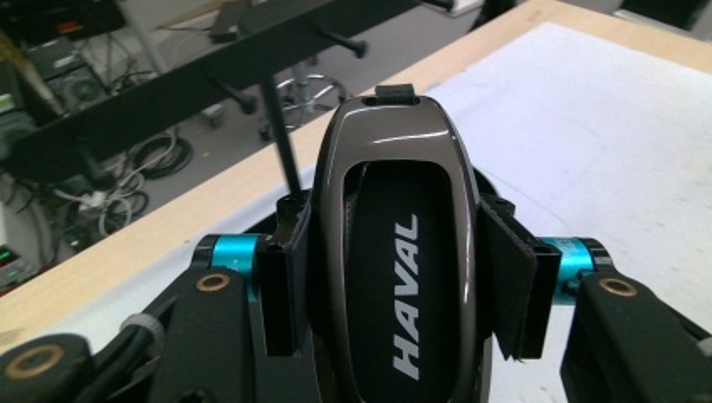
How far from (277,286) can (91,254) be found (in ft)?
1.307

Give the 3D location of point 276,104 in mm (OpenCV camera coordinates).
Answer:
(-52, -63, 236)

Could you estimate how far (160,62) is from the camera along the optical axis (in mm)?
1551

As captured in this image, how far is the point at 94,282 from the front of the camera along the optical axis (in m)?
0.343

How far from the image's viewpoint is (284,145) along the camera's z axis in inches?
10.14

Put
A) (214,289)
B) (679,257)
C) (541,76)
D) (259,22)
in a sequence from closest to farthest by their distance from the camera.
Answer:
(214,289) < (679,257) < (541,76) < (259,22)

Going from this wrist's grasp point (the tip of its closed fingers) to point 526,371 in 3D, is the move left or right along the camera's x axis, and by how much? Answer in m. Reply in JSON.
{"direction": "right", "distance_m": 0.109}

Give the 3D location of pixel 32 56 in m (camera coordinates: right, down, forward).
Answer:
(-1.178, -0.530, 1.319)

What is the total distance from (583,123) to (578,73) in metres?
0.103

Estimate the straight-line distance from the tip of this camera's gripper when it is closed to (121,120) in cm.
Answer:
13.6

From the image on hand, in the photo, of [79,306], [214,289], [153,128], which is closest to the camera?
[214,289]

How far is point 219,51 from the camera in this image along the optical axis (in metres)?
0.178

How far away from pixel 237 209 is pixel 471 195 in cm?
34.5

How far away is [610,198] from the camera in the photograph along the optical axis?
341 millimetres

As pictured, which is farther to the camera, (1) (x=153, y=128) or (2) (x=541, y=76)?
(2) (x=541, y=76)

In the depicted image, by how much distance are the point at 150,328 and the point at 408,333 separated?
0.048 metres

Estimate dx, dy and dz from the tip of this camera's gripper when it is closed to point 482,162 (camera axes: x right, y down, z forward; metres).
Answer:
(0.124, -0.049, 0.271)

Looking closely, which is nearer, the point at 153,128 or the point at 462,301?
the point at 462,301

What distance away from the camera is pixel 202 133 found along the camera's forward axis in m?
1.498

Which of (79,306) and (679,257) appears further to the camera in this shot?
(79,306)

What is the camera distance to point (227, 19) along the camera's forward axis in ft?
7.009

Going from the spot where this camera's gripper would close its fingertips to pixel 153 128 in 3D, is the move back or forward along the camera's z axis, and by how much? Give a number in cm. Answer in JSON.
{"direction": "forward", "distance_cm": 6.3}

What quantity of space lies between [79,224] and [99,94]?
0.481 metres

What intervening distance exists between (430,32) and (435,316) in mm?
2069

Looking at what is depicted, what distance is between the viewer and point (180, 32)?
215.2cm

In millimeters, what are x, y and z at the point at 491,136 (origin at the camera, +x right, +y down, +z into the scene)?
(151, -72, 406)

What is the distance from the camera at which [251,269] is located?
7.2 cm
